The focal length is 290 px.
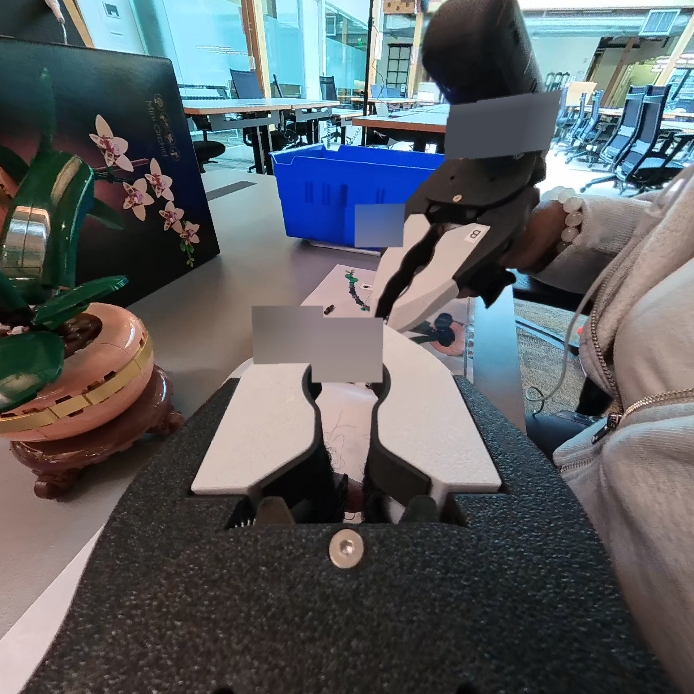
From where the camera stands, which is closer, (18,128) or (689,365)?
(689,365)

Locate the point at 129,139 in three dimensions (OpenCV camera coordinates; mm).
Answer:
(-190, -181, 254)

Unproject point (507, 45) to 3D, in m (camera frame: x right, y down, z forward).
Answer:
(0.077, -0.144, 0.139)

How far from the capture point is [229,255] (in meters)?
0.39

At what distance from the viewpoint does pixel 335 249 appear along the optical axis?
420 millimetres

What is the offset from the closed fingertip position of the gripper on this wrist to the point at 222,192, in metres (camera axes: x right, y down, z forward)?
(-0.271, -0.327, 0.491)

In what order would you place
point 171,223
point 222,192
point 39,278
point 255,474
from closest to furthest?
1. point 255,474
2. point 39,278
3. point 171,223
4. point 222,192

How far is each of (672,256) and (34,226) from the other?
0.34 meters

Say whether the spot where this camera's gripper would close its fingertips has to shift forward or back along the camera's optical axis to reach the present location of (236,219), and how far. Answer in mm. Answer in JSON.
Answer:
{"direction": "forward", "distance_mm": 359}

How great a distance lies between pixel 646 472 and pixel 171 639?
0.19 m

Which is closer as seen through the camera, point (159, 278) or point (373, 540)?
point (373, 540)

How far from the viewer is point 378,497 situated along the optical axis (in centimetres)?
16.0

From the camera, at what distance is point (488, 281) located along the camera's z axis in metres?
0.21

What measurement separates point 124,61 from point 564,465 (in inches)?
18.23

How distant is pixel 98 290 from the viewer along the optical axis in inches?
4.81

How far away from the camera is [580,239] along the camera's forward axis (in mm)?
215

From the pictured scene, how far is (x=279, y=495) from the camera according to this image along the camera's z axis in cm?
6.7

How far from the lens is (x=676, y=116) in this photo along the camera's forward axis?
3.48 metres

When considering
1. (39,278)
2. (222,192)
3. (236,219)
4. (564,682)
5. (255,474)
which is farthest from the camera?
(222,192)

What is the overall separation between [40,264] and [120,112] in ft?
0.63

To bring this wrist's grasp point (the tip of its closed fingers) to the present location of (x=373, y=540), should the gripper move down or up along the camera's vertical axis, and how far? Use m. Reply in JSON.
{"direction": "down", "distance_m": 0.043}

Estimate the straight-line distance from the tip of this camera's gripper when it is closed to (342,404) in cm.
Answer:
8.2

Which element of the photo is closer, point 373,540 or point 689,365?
point 373,540

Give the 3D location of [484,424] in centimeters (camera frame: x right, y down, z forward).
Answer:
(3.7, 2.1, 7.7)

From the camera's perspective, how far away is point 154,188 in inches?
11.22

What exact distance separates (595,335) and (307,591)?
0.25 meters

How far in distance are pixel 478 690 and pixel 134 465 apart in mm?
196
